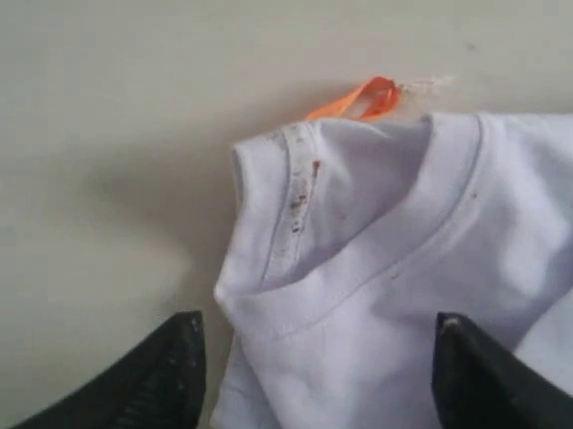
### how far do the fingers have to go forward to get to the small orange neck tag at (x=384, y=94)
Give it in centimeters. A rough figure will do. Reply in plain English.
Along where the gripper points, the separation between its tips and the small orange neck tag at (x=384, y=94) is 11 cm.

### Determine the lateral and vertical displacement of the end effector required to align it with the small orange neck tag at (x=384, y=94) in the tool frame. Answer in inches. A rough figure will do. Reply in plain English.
The alignment correction needed for the small orange neck tag at (x=384, y=94) in the gripper's own frame is 1 in to the right and 2 in up.

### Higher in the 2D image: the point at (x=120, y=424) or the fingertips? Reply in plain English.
In the 2D image, the fingertips appear higher than the point at (x=120, y=424).

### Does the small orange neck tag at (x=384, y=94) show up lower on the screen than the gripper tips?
No.

